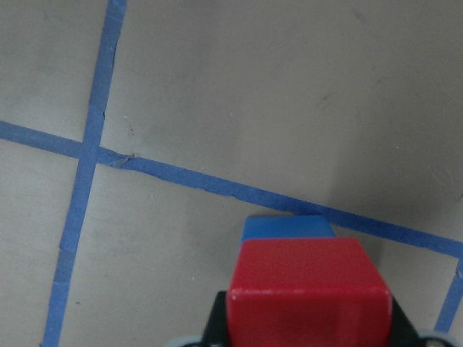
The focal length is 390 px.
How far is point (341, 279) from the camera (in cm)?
12.8
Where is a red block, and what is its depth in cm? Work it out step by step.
Pixel: (309, 299)
Edges: (227, 305), (391, 305)
Apparent size = 391 − 227 = 164 px
True size ≈ 5.1 cm
Depth = focal length × true size ÷ apparent size = 390 × 5.1 ÷ 164 = 12.1 cm
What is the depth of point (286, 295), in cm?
12.2
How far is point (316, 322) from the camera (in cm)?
12.3
